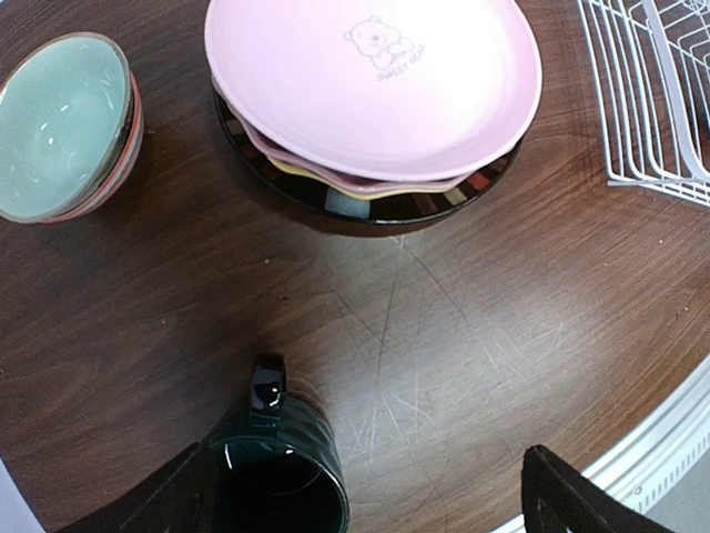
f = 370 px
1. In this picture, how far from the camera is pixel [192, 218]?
9.2 inches.
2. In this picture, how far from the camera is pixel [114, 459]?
8.8 inches.
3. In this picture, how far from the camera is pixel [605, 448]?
10.8 inches.
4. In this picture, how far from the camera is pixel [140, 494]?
2.4 inches.
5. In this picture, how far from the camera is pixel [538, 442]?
10.4 inches.
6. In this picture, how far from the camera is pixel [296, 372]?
9.5 inches.
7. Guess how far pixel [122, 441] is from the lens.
8.8 inches.
